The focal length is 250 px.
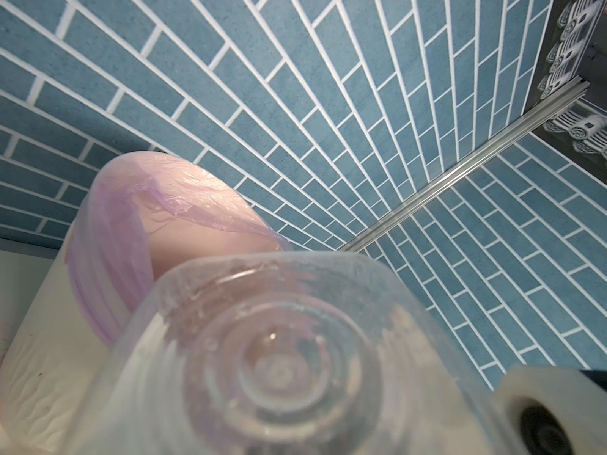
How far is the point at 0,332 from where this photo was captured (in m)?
0.29

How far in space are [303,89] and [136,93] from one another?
229 mm

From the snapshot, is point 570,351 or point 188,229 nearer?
point 188,229

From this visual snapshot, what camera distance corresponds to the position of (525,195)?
68.4 centimetres

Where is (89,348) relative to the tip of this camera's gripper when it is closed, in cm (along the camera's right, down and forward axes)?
(-14.0, 2.0, 7.0)

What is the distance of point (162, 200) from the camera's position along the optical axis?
12.64 inches

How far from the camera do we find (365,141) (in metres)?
0.55

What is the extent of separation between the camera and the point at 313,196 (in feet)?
2.01

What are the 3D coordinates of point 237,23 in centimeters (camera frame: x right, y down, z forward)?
(-8.0, -22.1, 31.2)

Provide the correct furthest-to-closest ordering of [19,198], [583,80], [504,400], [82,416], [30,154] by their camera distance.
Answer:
[583,80] > [19,198] > [30,154] > [504,400] > [82,416]

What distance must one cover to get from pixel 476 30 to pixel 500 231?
43.5cm

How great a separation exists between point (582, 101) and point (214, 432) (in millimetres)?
973

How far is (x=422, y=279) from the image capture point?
0.74m

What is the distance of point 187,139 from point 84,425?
14.93 inches

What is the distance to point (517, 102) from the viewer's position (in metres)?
0.67

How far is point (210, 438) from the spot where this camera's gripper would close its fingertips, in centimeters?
2.6

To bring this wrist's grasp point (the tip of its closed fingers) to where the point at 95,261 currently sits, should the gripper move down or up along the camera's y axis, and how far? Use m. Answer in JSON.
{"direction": "up", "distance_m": 0.039}

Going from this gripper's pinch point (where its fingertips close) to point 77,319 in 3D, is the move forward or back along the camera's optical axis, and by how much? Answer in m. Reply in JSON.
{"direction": "forward", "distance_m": 0.070}

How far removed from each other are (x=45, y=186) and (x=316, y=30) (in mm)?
425

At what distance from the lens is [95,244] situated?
152 mm

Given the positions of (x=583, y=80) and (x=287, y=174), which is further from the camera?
(x=583, y=80)

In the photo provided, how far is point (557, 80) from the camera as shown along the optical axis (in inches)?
25.98

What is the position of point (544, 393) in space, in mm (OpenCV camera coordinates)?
(78, 50, 86)

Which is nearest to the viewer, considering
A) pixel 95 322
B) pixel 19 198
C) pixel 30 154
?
pixel 95 322

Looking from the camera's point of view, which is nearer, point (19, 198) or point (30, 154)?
point (30, 154)

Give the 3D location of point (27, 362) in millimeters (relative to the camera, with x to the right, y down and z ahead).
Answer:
(-256, 116, 205)

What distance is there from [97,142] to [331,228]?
566 millimetres
